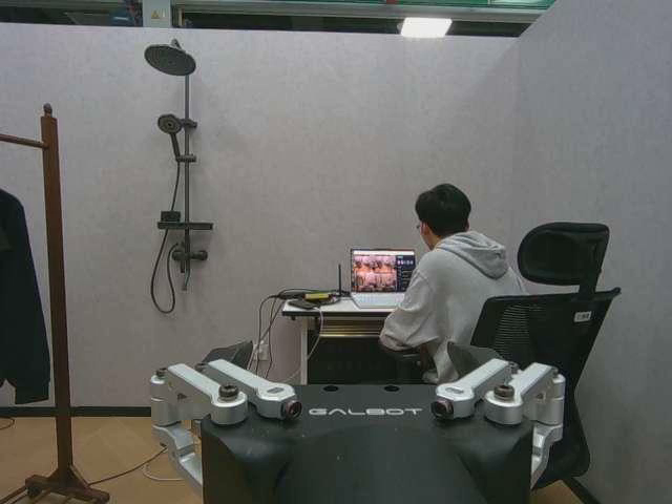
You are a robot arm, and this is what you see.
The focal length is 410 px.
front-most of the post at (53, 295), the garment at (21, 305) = garment
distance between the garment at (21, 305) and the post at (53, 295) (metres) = 0.36
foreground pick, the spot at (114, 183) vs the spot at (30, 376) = spot at (30, 376)
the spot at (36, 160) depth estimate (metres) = 2.23
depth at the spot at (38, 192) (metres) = 2.28
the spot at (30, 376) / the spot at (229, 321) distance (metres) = 1.20
